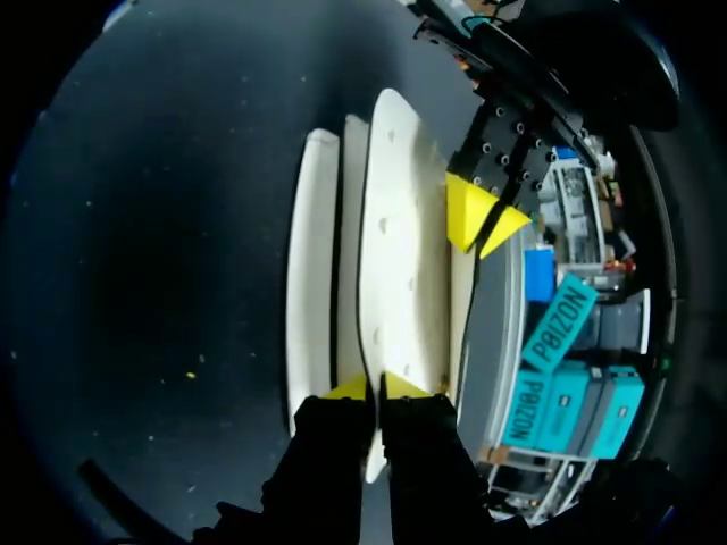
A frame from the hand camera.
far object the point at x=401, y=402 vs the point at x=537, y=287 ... point at x=537, y=287
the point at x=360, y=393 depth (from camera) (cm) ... 8.4
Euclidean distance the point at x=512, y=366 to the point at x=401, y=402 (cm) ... 87.9
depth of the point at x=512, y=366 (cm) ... 74.7
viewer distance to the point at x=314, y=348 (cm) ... 13.6
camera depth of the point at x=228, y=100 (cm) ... 8.8
